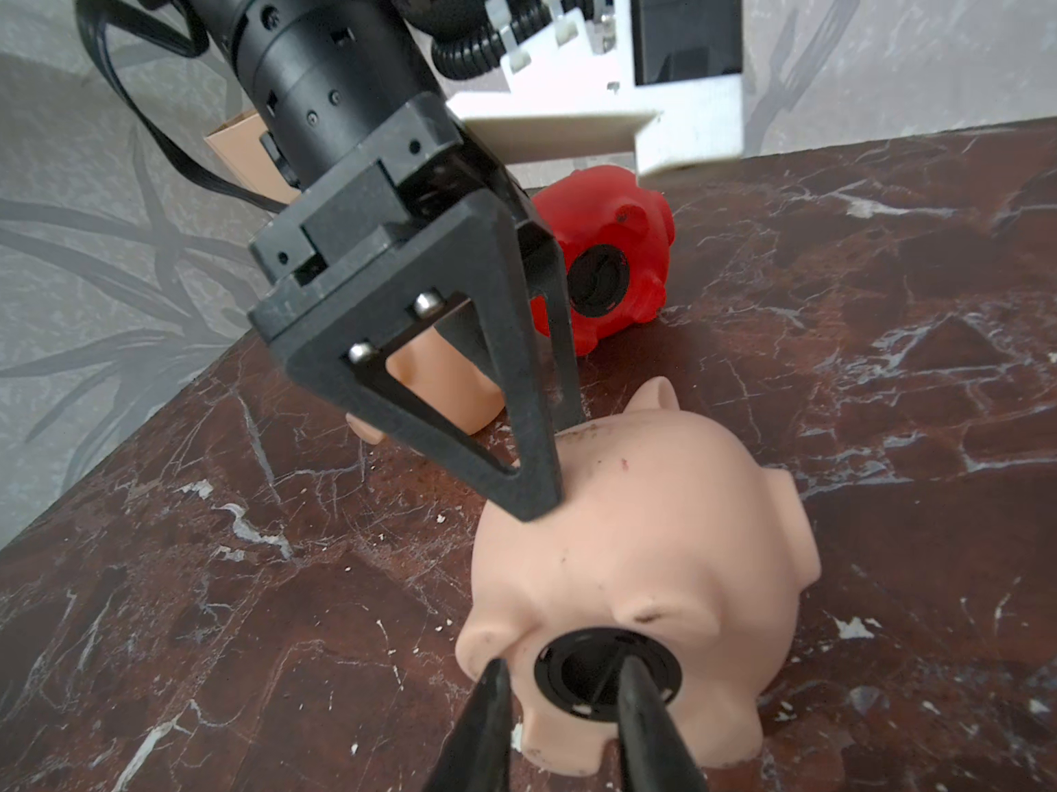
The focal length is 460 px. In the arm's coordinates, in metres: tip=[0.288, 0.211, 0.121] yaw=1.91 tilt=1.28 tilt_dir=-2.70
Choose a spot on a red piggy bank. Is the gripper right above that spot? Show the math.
Red piggy bank: at (601, 212)
Going straight down, the gripper lands at: (667, 788)
Gap right in the picture: about 0.018 m, ignoring height (the point only appears left of the landing spot because of the viewpoint)
Gap up in the picture: about 0.243 m
Picture right, in the arm's axes = (cos(yaw), sin(yaw)) = (cos(1.91), sin(1.91)) = (-0.333, 0.943)
Picture up, in the arm's axes = (-sin(yaw), cos(yaw)) = (-0.943, -0.333)
Move = gap right * picture right + gap up * picture up = 0.018 * (-0.333, 0.943) + 0.243 * (-0.943, -0.333) = (-0.235, -0.064) m
Goal = tip + move = (0.288, 0.211) + (-0.235, -0.064) = (0.053, 0.147) m
Distance to move = sqrt((-0.235)^2 + (-0.064)^2) = 0.244 m
Lined up (within 0.02 m)? 0.244 >= 0.02, so no
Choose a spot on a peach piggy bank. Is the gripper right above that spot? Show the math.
Peach piggy bank: at (643, 541)
Going straight down, the gripper lands at: (667, 788)
Gap right in the picture: about 0.018 m, ignoring height (the point only appears left of the landing spot because of the viewpoint)
Gap up in the picture: about 0.033 m
Picture right, in the arm's axes = (cos(yaw), sin(yaw)) = (cos(1.91), sin(1.91)) = (-0.333, 0.943)
Picture up, in the arm's axes = (-sin(yaw), cos(yaw)) = (-0.943, -0.333)
Move = gap right * picture right + gap up * picture up = 0.018 * (-0.333, 0.943) + 0.033 * (-0.943, -0.333) = (-0.037, 0.006) m
Goal = tip + move = (0.288, 0.211) + (-0.037, 0.006) = (0.251, 0.217) m
Distance to move = sqrt((-0.037)^2 + 0.006^2) = 0.037 m
Lined up (within 0.02 m)? 0.037 >= 0.02, so no
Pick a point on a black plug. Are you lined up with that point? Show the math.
Black plug: at (578, 673)
Going straight down, the gripper lands at: (667, 788)
Gap right in the picture: about -0.008 m
Gap up in the picture: about 0.012 m
Picture right, in the arm's axes = (cos(yaw), sin(yaw)) = (cos(1.91), sin(1.91)) = (-0.333, 0.943)
Picture up, in the arm's axes = (-sin(yaw), cos(yaw)) = (-0.943, -0.333)
Move = gap right * picture right + gap up * picture up = -0.008 * (-0.333, 0.943) + 0.012 * (-0.943, -0.333) = (-0.009, -0.012) m
Goal = tip + move = (0.288, 0.211) + (-0.009, -0.012) = (0.279, 0.199) m
Distance to move = sqrt((-0.009)^2 + (-0.012)^2) = 0.015 m
Lined up (within 0.02 m)? 0.015 < 0.02, so yes
